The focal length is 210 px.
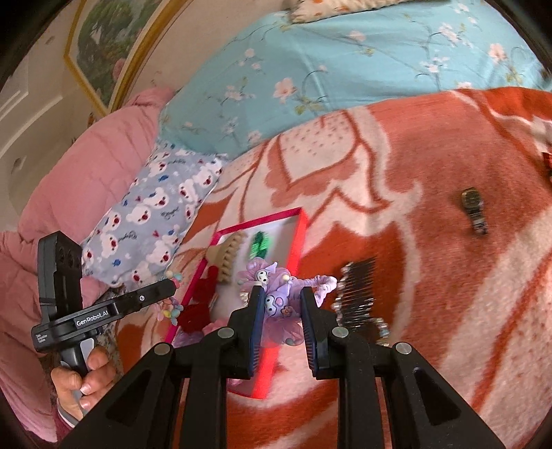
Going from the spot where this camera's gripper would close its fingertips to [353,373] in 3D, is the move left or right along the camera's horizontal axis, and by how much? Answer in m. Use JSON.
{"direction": "right", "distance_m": 0.021}

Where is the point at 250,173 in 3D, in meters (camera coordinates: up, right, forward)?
(0.171, -0.082, 0.558)

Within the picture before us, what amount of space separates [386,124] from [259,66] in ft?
1.06

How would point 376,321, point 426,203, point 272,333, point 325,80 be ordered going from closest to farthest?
1. point 272,333
2. point 376,321
3. point 426,203
4. point 325,80

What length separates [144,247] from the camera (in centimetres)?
48.2

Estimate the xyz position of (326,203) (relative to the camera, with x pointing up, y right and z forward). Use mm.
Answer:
(58, 78, 357)

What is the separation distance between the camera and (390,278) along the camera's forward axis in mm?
218

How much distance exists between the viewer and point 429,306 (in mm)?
160

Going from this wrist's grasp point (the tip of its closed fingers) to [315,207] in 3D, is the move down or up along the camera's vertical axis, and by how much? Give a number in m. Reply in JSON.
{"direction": "up", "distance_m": 0.088}

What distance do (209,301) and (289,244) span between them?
0.525 feet

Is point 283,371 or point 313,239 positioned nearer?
point 283,371

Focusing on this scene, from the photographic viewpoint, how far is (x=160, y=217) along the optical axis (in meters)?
0.52

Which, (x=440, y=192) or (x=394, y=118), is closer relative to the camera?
(x=440, y=192)

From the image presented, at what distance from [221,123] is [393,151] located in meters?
0.49

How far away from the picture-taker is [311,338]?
75 mm

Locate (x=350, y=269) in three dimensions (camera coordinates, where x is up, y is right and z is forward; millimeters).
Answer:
(-40, 85, 250)

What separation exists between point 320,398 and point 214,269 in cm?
25.8

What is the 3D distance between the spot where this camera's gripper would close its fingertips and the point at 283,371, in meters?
0.14

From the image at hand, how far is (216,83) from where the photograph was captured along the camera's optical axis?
0.46 m

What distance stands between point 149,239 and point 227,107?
0.42m

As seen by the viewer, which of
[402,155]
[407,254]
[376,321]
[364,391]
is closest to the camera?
[364,391]

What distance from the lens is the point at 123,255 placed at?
0.45 metres

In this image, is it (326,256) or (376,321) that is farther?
(326,256)

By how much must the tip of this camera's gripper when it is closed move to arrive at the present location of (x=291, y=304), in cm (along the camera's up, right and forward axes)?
(-0.2, 0.5, -1.2)

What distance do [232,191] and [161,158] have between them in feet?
0.96

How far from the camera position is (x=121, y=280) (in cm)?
46.3

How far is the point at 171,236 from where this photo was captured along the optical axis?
21.32 inches
